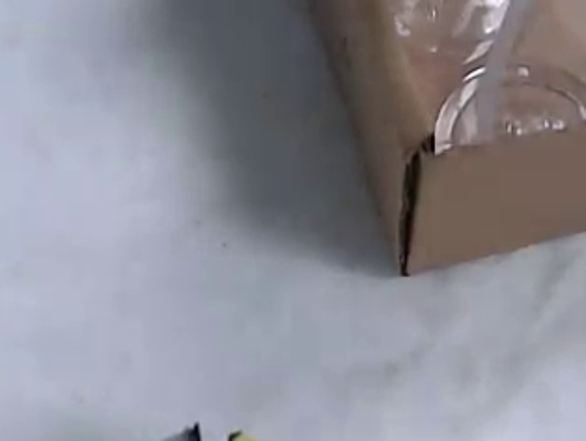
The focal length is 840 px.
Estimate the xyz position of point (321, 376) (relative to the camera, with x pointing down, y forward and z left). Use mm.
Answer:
(32, 170, -6)

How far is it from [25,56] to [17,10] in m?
0.014

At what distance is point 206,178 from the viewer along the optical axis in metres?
0.195

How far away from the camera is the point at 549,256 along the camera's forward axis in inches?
7.00

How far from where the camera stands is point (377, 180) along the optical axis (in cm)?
18.0

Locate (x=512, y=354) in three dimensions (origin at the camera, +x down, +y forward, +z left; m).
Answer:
(0.027, 0.171, -0.044)

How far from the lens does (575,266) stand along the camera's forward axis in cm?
17.3

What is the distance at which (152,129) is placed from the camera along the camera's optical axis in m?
0.203

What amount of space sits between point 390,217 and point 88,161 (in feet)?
0.246

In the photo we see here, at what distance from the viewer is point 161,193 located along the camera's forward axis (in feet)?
0.636

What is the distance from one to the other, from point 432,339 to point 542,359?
0.87 inches

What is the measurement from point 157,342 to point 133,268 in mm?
19

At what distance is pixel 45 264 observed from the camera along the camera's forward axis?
0.189 meters

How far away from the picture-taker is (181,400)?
0.171 m

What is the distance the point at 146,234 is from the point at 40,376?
39mm

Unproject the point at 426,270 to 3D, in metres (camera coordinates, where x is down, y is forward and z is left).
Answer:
(0.011, 0.181, -0.029)

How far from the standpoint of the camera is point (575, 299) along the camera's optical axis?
17.0cm

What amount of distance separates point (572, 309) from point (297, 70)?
84mm
